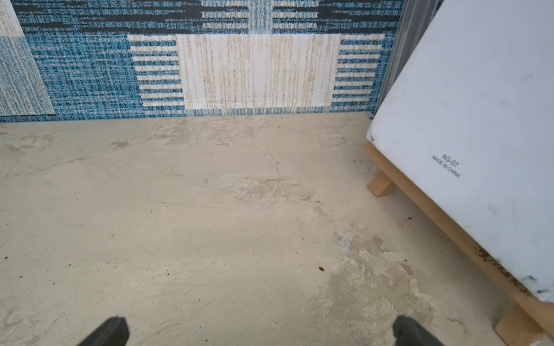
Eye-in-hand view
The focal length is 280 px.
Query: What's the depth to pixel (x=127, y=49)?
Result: approx. 409 millimeters
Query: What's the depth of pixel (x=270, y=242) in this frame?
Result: approx. 260 millimeters
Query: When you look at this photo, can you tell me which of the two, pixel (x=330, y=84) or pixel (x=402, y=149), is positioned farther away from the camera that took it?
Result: pixel (x=330, y=84)
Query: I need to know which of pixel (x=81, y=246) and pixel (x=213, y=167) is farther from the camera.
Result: pixel (x=213, y=167)
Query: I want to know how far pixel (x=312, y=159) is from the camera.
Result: approx. 371 millimeters
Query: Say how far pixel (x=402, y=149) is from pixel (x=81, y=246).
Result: approx. 294 millimeters
